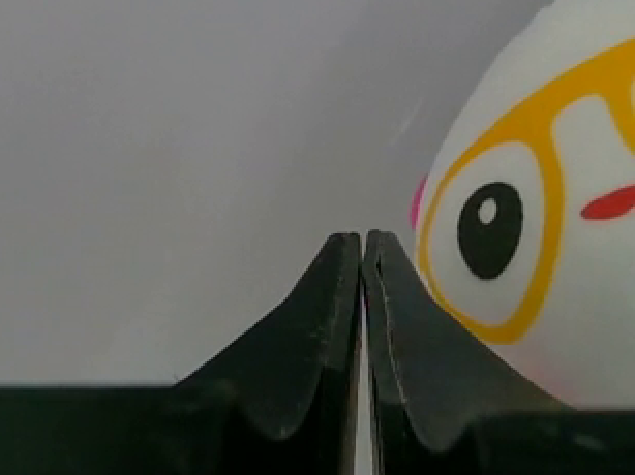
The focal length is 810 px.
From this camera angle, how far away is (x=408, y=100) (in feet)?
1.30

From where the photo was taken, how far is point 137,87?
0.889 ft

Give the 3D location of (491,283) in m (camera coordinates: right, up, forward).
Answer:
(0.037, -0.010, 0.173)

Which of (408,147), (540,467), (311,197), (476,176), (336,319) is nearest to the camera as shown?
(540,467)

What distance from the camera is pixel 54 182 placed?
0.848 ft

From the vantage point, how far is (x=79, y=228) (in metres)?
0.27

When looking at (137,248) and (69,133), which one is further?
(137,248)

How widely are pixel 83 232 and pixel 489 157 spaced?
150 millimetres

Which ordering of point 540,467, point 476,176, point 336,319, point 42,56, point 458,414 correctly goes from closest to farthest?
point 540,467 → point 458,414 → point 336,319 → point 476,176 → point 42,56

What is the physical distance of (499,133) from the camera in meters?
0.18

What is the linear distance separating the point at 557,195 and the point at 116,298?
0.18 meters

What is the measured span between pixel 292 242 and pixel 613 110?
0.723 ft

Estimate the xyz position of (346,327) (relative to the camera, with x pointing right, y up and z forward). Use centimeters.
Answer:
(0.4, -1.1, 10.4)

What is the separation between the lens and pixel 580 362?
15.4cm

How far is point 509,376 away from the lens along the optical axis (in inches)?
3.33

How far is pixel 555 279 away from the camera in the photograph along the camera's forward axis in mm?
158

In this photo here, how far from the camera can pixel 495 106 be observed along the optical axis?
18.4cm

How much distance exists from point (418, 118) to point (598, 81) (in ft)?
0.82

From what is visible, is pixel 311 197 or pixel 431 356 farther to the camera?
pixel 311 197

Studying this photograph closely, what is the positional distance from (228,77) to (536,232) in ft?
0.55

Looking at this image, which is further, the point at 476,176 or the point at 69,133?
the point at 69,133

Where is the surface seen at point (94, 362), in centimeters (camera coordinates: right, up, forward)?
(-7.9, -4.4, 29.6)

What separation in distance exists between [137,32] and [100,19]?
0.051 ft
